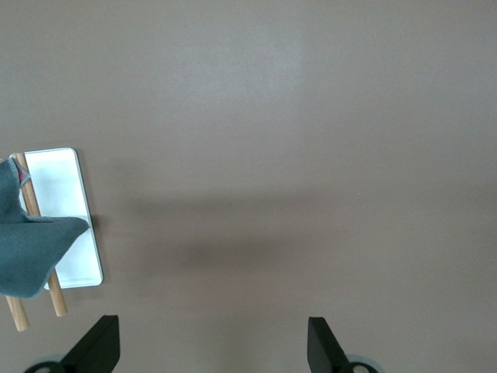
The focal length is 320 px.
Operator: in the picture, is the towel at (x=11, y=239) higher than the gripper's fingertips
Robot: yes
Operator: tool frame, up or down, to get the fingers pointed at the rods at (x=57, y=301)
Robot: down
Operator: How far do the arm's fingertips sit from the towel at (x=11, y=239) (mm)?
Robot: 322 millimeters
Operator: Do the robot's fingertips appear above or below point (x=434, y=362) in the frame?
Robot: above
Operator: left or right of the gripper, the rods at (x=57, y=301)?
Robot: left
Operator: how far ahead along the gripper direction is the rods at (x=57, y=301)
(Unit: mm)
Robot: 290 millimeters
